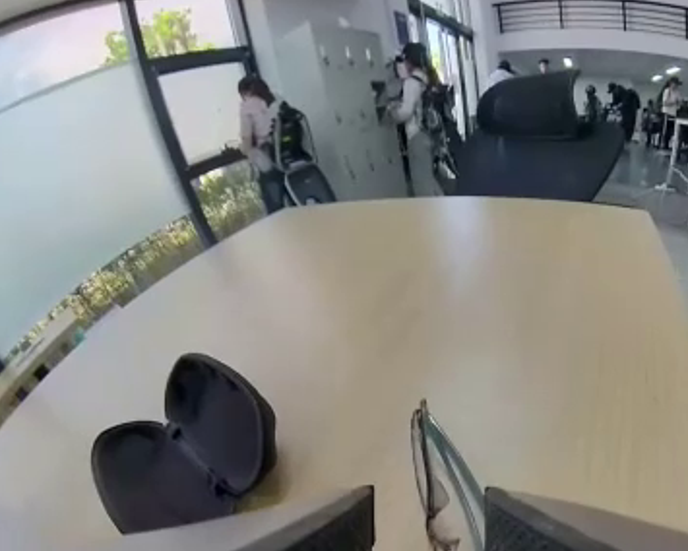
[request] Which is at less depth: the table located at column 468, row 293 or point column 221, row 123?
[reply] the table located at column 468, row 293
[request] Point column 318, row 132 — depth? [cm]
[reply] about 242.0 centimetres
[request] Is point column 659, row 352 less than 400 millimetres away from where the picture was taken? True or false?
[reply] true
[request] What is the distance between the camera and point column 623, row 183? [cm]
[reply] about 217.2 centimetres
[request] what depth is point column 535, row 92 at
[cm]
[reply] about 59.9 centimetres
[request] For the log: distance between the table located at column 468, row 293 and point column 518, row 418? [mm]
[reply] about 167 millimetres
